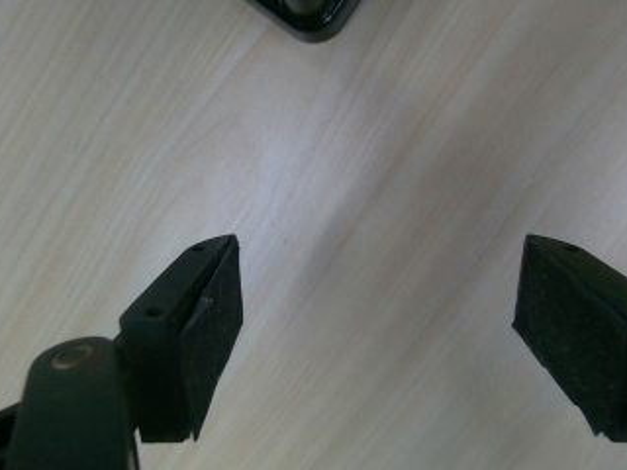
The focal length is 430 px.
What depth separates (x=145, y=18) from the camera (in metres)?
0.16

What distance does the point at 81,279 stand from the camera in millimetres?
180

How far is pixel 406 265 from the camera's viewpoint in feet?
0.54

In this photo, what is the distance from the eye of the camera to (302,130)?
162 millimetres

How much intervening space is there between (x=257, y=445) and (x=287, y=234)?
0.09 meters

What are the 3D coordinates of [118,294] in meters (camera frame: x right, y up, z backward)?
(-0.080, -0.025, -0.179)

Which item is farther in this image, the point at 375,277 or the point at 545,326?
the point at 375,277

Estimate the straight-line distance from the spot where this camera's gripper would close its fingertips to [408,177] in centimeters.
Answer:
6.0

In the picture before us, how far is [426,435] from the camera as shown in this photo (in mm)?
174

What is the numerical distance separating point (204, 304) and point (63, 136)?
0.433 ft

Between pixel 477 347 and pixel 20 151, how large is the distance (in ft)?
0.65

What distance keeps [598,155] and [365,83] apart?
0.09 meters

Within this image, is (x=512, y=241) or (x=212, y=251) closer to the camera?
(x=212, y=251)

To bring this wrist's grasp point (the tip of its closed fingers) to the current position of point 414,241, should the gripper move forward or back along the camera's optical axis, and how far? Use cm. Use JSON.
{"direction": "forward", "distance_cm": 5.1}

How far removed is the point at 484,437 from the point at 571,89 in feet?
0.46

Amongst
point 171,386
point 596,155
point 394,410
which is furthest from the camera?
point 394,410

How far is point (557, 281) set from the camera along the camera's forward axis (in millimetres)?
82

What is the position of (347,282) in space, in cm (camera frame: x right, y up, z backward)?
(1.4, -1.9, -16.8)

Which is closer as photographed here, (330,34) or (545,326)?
(545,326)

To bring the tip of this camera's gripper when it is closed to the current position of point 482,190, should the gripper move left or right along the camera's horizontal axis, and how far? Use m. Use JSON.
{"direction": "right", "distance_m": 0.048}

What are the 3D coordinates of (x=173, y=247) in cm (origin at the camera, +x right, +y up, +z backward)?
(-5.6, -0.5, -17.4)

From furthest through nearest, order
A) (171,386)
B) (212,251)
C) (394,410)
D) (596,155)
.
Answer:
(394,410) > (596,155) > (212,251) > (171,386)

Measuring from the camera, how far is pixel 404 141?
6.25 inches

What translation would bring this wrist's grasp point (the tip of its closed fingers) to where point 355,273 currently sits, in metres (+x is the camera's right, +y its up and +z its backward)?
(0.000, -0.008, -0.055)

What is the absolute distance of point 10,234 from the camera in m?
0.18

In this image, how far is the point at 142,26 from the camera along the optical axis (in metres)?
0.16

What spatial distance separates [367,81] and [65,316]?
15.5 cm
